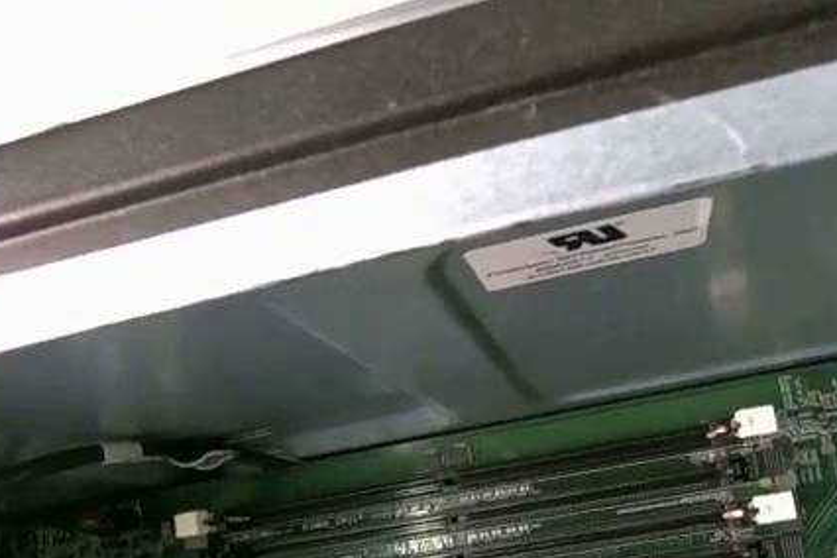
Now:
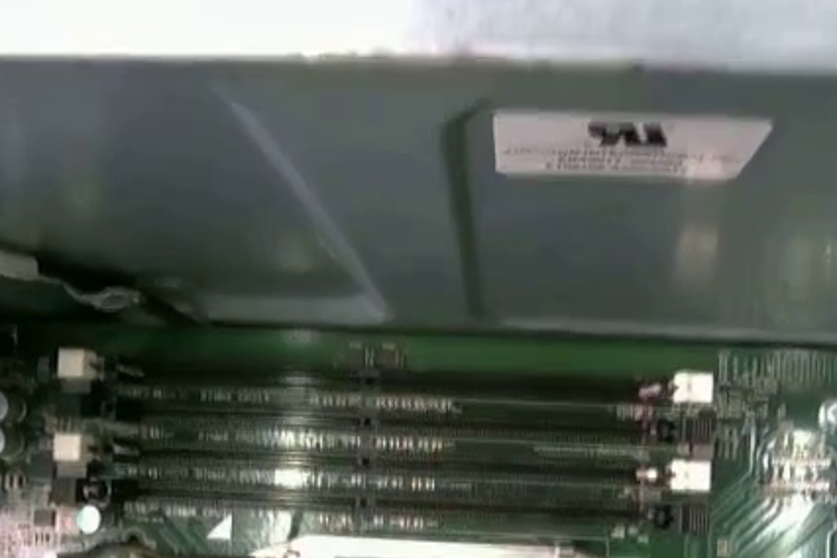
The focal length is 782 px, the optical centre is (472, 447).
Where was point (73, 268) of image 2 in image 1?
[173, 441]
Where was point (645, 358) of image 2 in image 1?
[705, 402]
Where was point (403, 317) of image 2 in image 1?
[466, 417]
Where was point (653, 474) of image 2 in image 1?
[738, 513]
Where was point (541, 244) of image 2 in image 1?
[558, 333]
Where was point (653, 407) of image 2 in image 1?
[724, 447]
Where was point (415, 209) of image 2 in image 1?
[433, 335]
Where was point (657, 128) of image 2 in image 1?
[609, 227]
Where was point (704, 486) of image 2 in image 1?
[791, 514]
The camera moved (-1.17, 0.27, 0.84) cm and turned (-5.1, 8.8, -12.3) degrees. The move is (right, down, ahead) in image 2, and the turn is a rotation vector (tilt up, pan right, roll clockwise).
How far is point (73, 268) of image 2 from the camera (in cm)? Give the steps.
Match in image 1: (173, 441)
Lens distortion: small
With the camera's turn undone = (173, 441) rotated by (5.1, -8.8, 12.3) degrees = (40, 286)
Parallax in x = 40 - 73 = -33 px
Pixels from centre = 40 - 472 = -432 px
Depth = (focal length × move right - pixels from centre × move ahead) / parallax = (782 × (-1.17) - (-432) × 0.84) / (-33) = (-914.94 - (-362.88)) / (-33) = -552.06 / (-33) = 16.7 cm
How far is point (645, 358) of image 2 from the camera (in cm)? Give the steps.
Match in image 1: (705, 402)
Lens distortion: small
With the camera's turn undone = (705, 402) rotated by (5.1, -8.8, 12.3) degrees = (592, 372)
Parallax in x = 592 - 645 = -53 px
Pixels from centre = 592 - 472 = 120 px
Depth = (focal length × move right - pixels from centre × move ahead) / parallax = (782 × (-1.17) - 120 × 0.84) / (-53) = (-914.94 - 100.8) / (-53) = -1015.74 / (-53) = 19.2 cm
